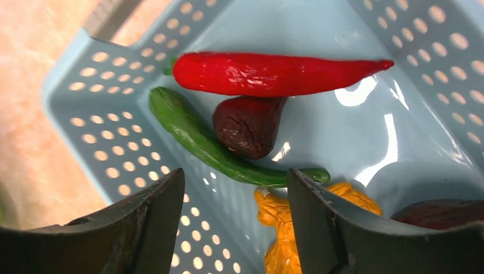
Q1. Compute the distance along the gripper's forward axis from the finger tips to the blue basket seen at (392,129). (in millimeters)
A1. 39 mm

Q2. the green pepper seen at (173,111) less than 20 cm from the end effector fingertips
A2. yes

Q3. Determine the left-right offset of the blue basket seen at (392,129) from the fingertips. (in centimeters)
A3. right 11 cm

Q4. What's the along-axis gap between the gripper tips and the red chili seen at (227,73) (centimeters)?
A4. 6 cm

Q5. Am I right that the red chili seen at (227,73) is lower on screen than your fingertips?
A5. no

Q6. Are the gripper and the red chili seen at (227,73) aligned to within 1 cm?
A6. no

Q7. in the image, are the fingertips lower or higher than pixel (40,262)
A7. higher

